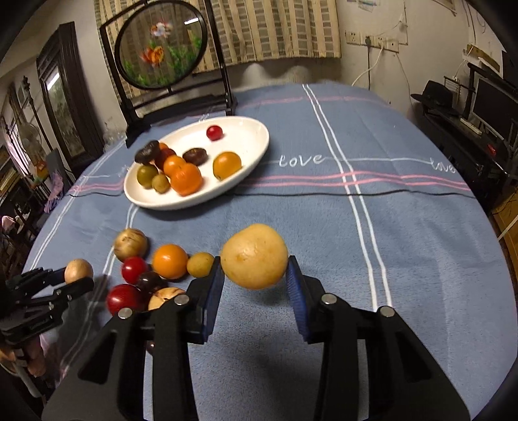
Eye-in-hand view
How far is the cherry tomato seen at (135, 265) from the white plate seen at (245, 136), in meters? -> Straight line: 0.274 meters.
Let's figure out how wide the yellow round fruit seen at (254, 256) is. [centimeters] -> Probably around 3.6 centimeters.
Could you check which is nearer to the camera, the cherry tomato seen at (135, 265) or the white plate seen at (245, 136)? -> The cherry tomato is closest.
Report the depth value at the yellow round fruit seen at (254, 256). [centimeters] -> 9.8 centimeters or so.
